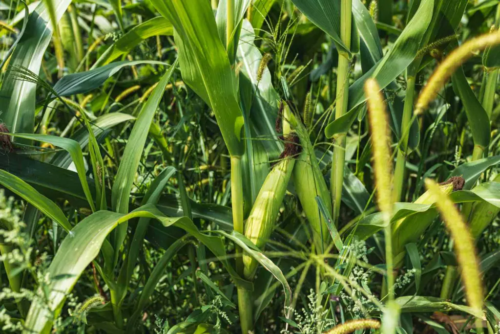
> What's the 3D distance the green stem at x=403, y=139 to the spot at pixel x=221, y=97?
365 millimetres.
> How far away from the viewer does the green stem at x=403, y=139 sit?
1194 millimetres.
> So is the green husk at x=270, y=198 further from the camera than 2000 millimetres, would you say? Yes or no?
No.
> Depth estimate for the corn leaf at x=135, y=157, please.
1112 millimetres.
> distance from camera to the spot at pixel x=54, y=188?
1107 millimetres.
> What's the camera depth reading for the spot at pixel x=414, y=226?
1139 millimetres.
